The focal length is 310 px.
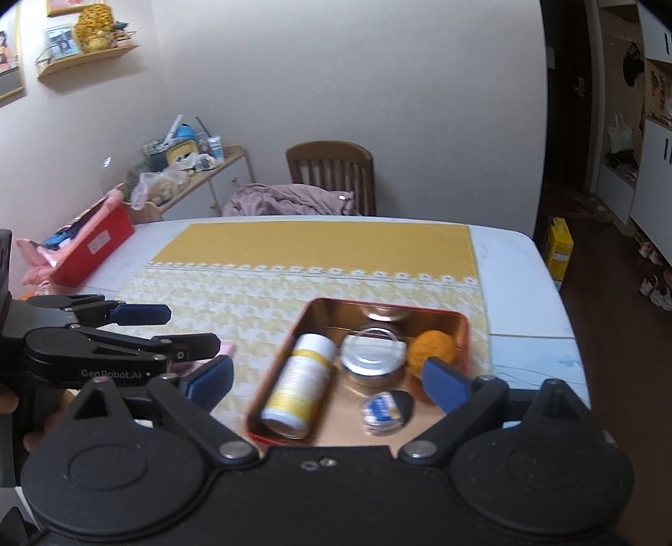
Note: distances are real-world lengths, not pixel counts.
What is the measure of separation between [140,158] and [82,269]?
607 mm

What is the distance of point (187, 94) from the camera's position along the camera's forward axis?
1161 mm

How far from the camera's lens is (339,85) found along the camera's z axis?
1030mm

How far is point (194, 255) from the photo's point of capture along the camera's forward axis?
63.6 centimetres

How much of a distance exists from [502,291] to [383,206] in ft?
3.204

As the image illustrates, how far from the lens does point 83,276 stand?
2.219 feet

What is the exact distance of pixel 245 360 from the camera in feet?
1.278

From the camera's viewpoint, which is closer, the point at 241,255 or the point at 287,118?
the point at 241,255

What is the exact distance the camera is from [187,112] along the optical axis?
1.225 m

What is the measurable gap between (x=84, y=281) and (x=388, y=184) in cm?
116.5

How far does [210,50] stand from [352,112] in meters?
0.712

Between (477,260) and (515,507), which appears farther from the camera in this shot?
(477,260)

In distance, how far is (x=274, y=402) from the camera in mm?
273

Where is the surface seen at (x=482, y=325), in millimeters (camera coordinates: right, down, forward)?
(198, 50, 369)

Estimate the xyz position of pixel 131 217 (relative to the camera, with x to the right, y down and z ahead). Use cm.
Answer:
(-65.7, -22.9, 87.2)

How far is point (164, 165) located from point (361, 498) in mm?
1294

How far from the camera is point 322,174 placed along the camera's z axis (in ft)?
4.143

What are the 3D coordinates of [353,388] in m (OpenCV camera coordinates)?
(0.027, 0.112, 0.332)

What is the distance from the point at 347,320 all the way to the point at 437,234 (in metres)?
0.281

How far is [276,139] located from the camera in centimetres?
123.8

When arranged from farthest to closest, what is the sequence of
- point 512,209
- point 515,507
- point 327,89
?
point 512,209, point 327,89, point 515,507

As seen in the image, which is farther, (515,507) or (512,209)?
(512,209)

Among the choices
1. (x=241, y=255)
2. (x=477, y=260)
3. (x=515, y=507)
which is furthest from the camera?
(x=241, y=255)
